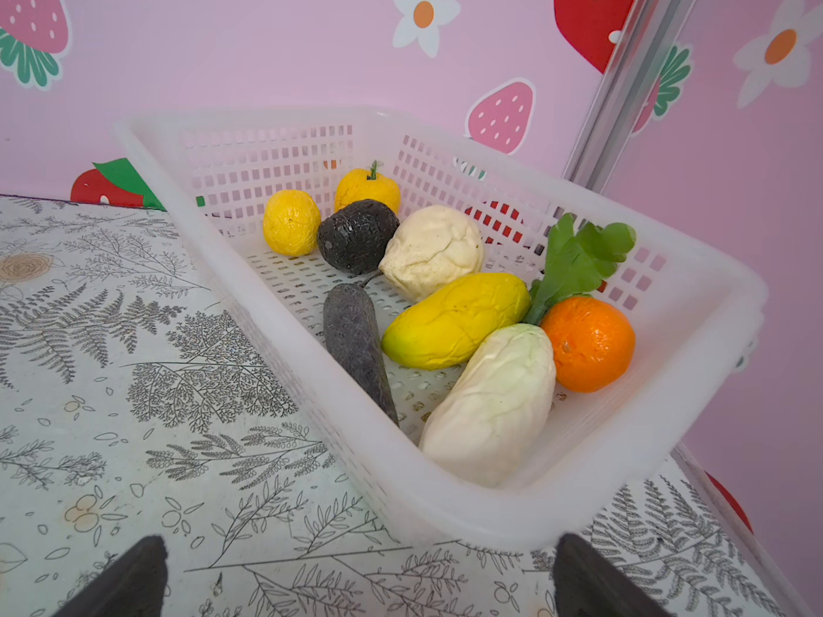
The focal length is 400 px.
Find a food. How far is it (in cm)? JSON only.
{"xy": [434, 335], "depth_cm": 24.3}
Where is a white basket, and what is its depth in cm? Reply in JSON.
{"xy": [215, 161], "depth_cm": 32.8}
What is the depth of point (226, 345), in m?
0.277
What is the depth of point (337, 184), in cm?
41.8
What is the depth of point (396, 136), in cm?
39.8
